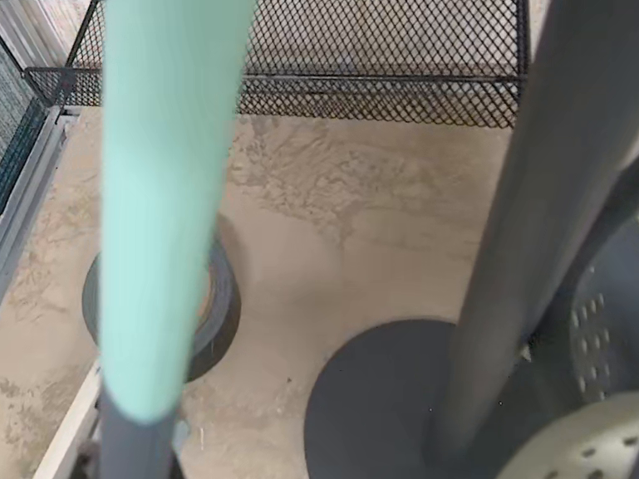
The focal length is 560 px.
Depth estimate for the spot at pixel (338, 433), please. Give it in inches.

14.1 in

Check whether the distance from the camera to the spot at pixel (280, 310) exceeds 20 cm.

yep

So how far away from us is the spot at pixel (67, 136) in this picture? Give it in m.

0.506 m

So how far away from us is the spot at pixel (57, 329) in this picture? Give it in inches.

15.7 in

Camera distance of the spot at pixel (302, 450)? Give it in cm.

36.0 cm

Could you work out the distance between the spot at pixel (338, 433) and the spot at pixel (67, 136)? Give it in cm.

34.9 cm

